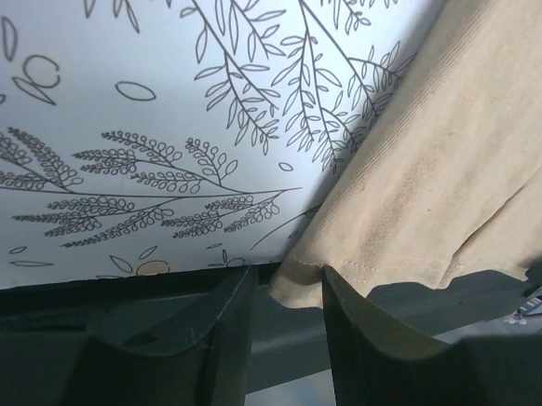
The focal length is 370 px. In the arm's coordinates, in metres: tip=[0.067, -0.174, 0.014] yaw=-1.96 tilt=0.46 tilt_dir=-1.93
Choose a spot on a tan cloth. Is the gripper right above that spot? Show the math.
Tan cloth: at (469, 179)
Spot straight below the gripper: (286, 271)
Gap right in the picture ≈ 0.082 m
Gap up in the picture ≈ 0.023 m
Picture right, in the arm's axes = (cos(yaw), sin(yaw)) = (cos(-1.96), sin(-1.96)) = (-0.379, -0.925)
Picture up, in the arm's axes = (-sin(yaw), cos(yaw)) = (0.925, -0.379)
Move = gap right × picture right + gap up × picture up = 0.082 × (-0.379, -0.925) + 0.023 × (0.925, -0.379) = (-0.010, -0.085) m
Goal = tip + move = (0.067, -0.174) + (-0.010, -0.085) = (0.057, -0.259) m
Distance to move = √((-0.010)² + (-0.085)²) = 0.086 m
Lined up (within 0.02 m)? 0.086 ≥ 0.02, so no
